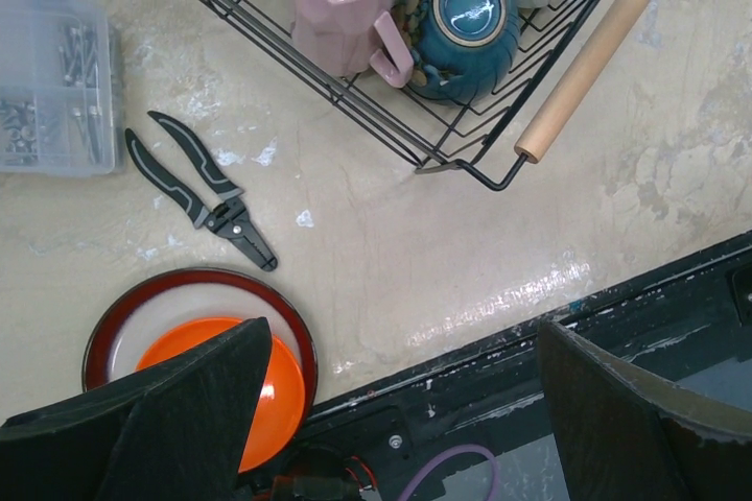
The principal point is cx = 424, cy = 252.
### xyz of the pink mug relative to the camera, in centimetres, axes x forward, y left, z up.
[31.4, 5.7, 15.7]

